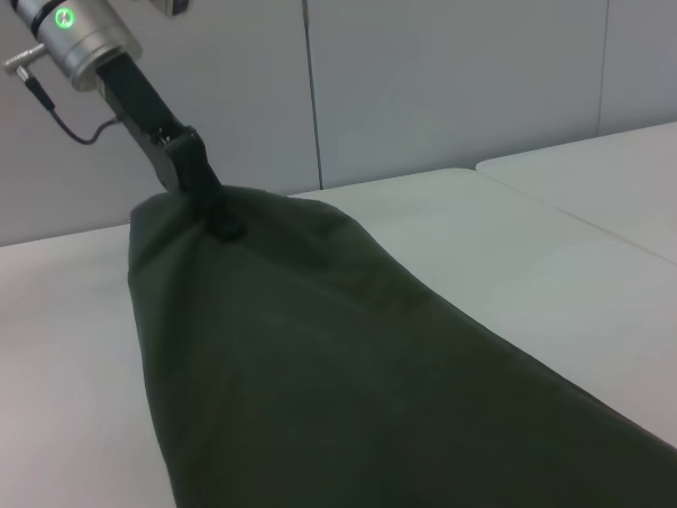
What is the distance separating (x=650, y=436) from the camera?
350mm

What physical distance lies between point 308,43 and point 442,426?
1.614 ft

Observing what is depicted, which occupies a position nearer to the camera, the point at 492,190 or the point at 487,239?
the point at 487,239

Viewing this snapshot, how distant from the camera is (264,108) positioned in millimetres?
745

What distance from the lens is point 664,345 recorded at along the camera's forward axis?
1.415ft

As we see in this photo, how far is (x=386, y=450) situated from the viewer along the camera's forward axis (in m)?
0.360

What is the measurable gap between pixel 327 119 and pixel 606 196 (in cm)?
31.0

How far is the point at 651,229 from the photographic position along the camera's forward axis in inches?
23.68

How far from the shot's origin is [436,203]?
71.8cm

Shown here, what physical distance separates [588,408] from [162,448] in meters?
0.238

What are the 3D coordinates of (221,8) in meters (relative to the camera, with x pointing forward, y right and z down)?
(0.691, -0.117, -0.247)

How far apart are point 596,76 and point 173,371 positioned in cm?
67.6

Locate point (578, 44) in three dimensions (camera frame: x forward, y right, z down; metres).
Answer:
(0.841, 0.295, -0.257)

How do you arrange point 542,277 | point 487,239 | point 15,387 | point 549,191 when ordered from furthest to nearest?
point 549,191, point 487,239, point 542,277, point 15,387

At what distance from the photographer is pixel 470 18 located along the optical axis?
78.2 centimetres

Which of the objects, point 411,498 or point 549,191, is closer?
point 411,498

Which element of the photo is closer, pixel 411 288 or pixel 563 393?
pixel 563 393

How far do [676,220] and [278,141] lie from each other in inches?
16.18

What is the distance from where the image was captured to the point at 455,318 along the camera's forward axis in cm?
46.8

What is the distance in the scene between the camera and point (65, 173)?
69.9cm

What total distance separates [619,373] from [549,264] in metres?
0.161

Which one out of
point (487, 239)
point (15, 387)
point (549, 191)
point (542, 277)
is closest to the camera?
point (15, 387)

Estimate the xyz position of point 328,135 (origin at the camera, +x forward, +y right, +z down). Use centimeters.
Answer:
(78.1, -1.2, -13.6)
